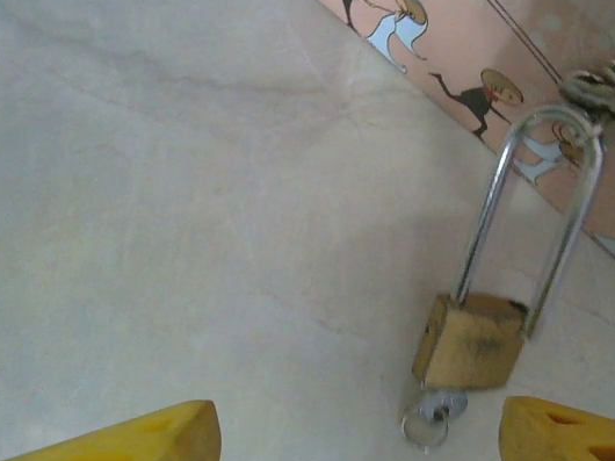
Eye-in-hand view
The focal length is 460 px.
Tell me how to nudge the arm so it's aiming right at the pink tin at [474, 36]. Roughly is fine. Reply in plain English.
The gripper is lined up with the pink tin at [474, 36] once it moves 3 cm right and 7 cm up.
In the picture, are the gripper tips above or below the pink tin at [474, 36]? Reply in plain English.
In the picture, the gripper tips are below the pink tin at [474, 36].
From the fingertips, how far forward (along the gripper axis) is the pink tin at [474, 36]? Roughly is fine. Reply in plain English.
The forward offset of the pink tin at [474, 36] from the gripper's fingertips along the tool axis is 5 cm.
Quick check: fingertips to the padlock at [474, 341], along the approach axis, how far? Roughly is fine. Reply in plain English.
To be level with the padlock at [474, 341], the gripper must still advance 3 cm.
